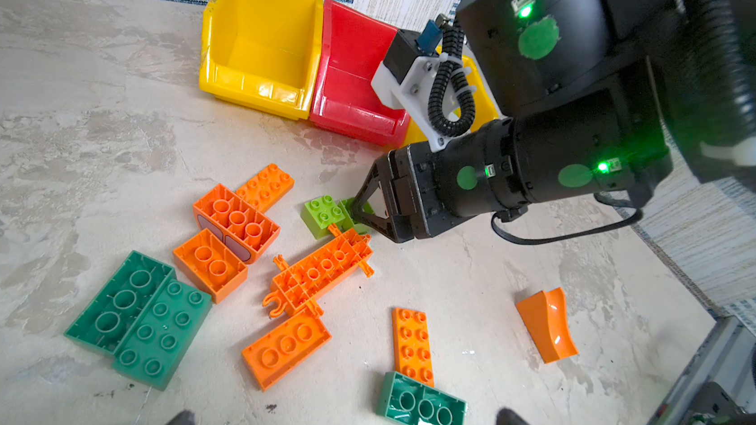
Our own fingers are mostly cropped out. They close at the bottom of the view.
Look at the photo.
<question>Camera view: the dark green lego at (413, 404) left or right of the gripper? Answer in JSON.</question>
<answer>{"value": "right"}</answer>
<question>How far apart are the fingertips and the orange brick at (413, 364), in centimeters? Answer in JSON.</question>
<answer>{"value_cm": 18.3}</answer>
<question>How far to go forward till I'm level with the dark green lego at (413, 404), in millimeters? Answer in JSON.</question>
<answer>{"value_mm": 94}</answer>
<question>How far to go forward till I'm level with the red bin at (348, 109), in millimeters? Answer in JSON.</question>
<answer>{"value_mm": 330}</answer>
